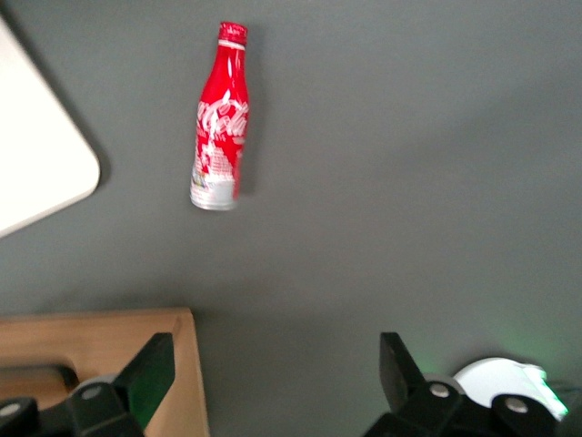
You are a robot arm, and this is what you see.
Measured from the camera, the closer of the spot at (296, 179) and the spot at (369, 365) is the spot at (296, 179).
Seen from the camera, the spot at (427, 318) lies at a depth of five hundred nineteen millimetres.
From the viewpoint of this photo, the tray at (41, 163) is three hundred eighty-two millimetres away.
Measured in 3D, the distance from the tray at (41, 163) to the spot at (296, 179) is two hundred eighty-five millimetres.
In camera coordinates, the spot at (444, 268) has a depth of four hundred ninety-one millimetres.
